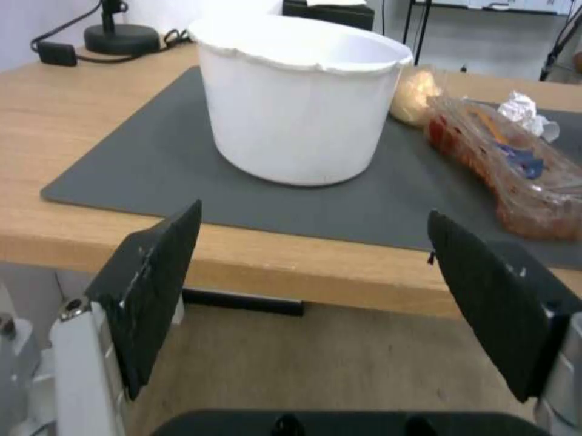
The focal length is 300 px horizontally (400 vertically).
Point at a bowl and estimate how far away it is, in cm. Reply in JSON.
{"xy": [297, 102], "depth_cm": 23.9}
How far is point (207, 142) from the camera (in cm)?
33.7
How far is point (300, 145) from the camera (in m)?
0.262
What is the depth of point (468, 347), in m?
1.178
